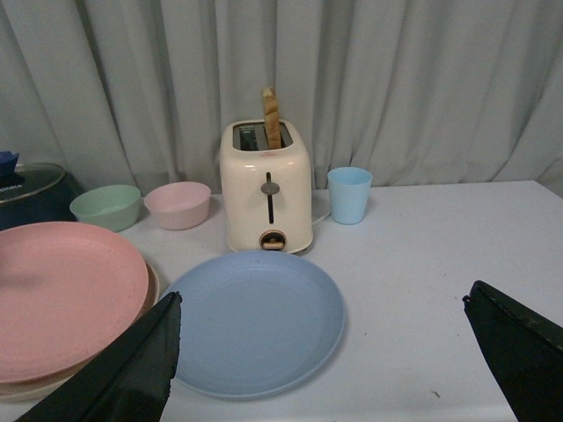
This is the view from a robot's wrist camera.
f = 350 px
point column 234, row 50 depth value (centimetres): 56.4
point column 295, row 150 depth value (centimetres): 48.0
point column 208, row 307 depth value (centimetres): 45.2
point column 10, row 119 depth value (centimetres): 61.3
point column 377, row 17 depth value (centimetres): 54.1
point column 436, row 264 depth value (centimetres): 52.1
